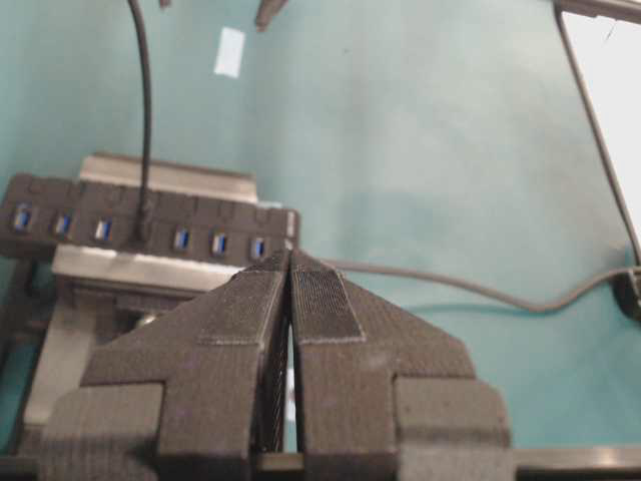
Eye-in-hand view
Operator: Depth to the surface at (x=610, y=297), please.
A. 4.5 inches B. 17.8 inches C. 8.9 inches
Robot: B. 17.8 inches
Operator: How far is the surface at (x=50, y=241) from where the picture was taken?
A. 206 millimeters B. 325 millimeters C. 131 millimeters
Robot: B. 325 millimeters
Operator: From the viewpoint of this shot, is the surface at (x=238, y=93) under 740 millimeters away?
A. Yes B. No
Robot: A. Yes
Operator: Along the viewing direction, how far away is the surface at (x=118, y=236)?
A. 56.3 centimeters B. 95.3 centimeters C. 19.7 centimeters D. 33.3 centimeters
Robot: D. 33.3 centimeters
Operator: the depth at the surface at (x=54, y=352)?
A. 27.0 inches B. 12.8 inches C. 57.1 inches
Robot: B. 12.8 inches
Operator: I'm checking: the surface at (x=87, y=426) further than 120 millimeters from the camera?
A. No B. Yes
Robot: A. No
